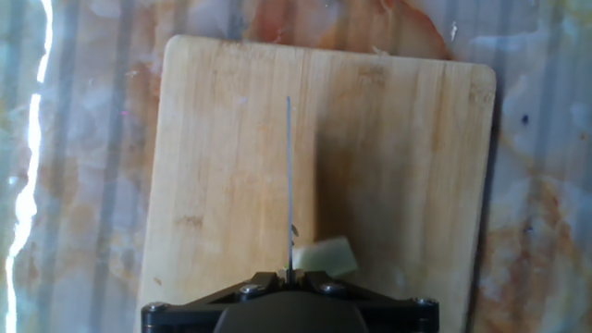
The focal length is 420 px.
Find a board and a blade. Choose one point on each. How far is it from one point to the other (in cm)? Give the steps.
Board: at (391, 112), depth: about 30.0 cm
Blade: at (289, 107), depth: about 29.9 cm
Gap in the image plane: about 7.4 cm
Depth gap = 30.0 - 29.9 = 0.1 cm
Straight-line distance = sqrt(gap in the image plane^2 + depth gap^2) = sqrt(7.4^2 + 0.1^2) = 7.4 cm
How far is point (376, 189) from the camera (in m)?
0.301
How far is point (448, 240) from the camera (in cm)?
30.3
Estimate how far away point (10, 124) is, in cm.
31.6
